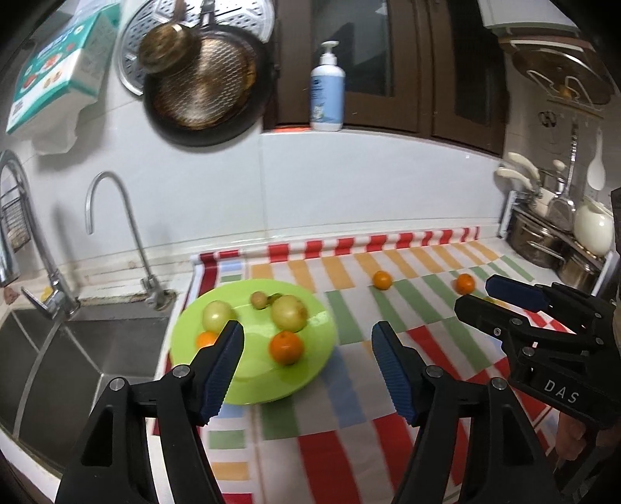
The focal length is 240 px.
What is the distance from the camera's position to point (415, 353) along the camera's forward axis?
0.084m

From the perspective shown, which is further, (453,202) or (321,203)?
(453,202)

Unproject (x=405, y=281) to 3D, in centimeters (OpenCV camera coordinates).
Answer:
(17.9, 3.3, 41.1)

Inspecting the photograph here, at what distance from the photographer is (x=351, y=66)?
1.220 ft

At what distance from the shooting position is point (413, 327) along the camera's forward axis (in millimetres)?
316

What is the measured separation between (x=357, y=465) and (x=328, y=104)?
0.511 m

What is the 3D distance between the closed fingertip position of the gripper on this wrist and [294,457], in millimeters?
155

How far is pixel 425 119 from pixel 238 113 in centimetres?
43.4

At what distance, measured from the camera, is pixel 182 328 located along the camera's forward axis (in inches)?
11.34

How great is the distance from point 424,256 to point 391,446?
0.408 m

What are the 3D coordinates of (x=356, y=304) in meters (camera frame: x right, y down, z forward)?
(0.075, 0.063, 0.362)

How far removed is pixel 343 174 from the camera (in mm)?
426

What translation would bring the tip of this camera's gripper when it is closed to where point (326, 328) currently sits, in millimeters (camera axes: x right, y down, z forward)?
(24, 49, 168)

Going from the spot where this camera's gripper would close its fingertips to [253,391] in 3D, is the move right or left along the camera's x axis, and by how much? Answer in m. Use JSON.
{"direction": "left", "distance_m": 0.057}

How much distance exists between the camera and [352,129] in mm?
432

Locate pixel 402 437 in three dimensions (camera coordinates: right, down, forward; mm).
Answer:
(97, 178, 182)

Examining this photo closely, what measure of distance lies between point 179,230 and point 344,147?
34.9 cm

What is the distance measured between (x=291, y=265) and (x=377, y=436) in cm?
33.4

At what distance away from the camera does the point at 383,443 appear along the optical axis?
0.179 meters

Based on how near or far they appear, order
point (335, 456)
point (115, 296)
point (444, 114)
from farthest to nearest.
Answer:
1. point (444, 114)
2. point (115, 296)
3. point (335, 456)

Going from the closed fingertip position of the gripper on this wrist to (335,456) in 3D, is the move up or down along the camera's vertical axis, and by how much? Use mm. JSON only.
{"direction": "down", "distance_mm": 148}

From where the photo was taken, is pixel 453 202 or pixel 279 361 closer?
pixel 279 361

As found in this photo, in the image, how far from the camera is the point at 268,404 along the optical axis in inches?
8.66

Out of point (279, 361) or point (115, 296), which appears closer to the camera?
point (279, 361)

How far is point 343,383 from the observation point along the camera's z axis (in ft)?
0.805

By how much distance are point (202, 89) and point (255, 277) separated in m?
0.334

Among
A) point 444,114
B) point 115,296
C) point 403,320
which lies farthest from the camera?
point 444,114
